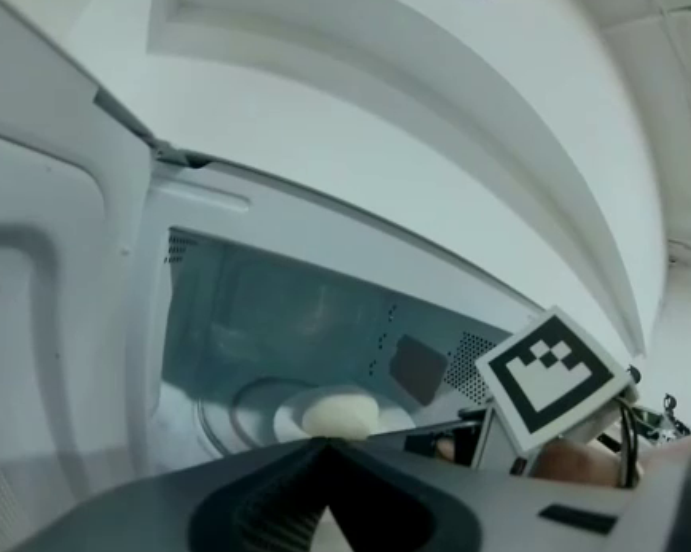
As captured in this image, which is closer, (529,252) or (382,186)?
(382,186)

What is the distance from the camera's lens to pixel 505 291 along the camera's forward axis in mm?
163

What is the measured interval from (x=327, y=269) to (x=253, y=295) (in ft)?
0.866

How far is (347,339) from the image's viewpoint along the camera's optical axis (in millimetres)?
397

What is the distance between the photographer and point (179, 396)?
0.191m

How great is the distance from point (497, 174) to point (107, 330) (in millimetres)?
784

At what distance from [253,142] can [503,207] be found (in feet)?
2.061

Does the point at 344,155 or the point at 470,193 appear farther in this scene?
the point at 470,193

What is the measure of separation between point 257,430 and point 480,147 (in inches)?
29.61

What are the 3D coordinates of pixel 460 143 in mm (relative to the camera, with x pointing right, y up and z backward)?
(278, 328, -541)

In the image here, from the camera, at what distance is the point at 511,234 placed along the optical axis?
0.630 metres

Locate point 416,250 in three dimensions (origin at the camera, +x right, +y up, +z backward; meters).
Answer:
(0.037, 0.014, -0.127)

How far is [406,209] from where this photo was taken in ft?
1.654

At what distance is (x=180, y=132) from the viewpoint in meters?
0.346

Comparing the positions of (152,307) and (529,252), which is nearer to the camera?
(152,307)

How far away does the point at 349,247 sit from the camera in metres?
0.113

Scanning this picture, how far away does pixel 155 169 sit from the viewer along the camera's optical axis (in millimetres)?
80

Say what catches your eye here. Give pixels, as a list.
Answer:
- food (339, 417)
